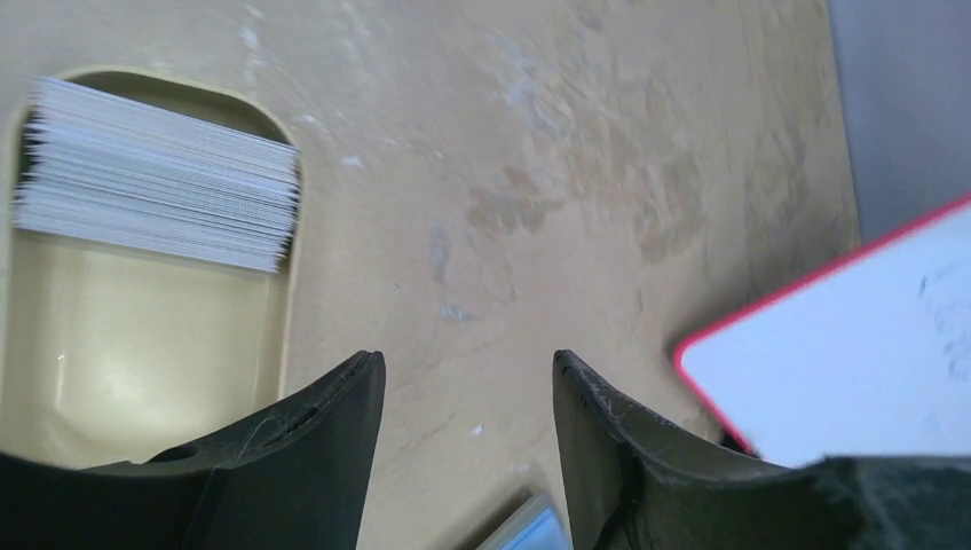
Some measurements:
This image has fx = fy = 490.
required lateral move for the gold rounded-corner metal tin at (115, 378): Left.
